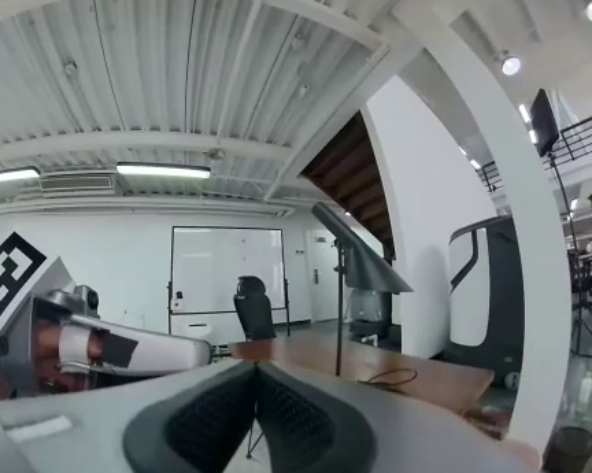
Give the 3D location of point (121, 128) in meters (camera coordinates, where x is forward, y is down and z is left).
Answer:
(1.748, -1.328, 1.927)

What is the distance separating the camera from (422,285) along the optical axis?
148.1cm

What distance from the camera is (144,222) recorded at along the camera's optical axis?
302.8cm

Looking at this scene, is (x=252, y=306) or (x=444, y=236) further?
(x=444, y=236)

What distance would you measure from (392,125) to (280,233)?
1625mm

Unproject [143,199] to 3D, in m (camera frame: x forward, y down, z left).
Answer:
(2.732, -0.653, 2.386)

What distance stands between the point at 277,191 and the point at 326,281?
2.13 m

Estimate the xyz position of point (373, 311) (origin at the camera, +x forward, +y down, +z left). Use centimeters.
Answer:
(262.2, 97.6, -105.4)

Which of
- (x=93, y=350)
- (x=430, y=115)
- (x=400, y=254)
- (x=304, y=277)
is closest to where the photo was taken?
(x=93, y=350)

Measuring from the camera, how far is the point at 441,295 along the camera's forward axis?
159.6 cm

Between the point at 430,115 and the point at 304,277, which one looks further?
the point at 304,277

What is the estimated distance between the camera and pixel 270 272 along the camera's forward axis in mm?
2204

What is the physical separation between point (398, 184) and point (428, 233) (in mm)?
491

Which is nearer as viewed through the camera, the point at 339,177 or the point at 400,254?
the point at 400,254

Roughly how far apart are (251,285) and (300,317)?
2638mm

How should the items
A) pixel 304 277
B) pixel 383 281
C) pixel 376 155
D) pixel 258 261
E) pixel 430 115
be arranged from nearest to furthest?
pixel 383 281, pixel 376 155, pixel 258 261, pixel 430 115, pixel 304 277

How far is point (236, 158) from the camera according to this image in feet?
9.26

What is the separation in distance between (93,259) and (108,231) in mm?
570

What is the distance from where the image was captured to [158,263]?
2961 millimetres

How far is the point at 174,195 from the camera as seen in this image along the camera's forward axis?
3.45 meters

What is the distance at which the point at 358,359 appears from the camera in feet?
2.45

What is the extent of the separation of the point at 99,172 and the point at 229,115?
1996 mm

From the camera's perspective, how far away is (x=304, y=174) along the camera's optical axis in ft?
10.01
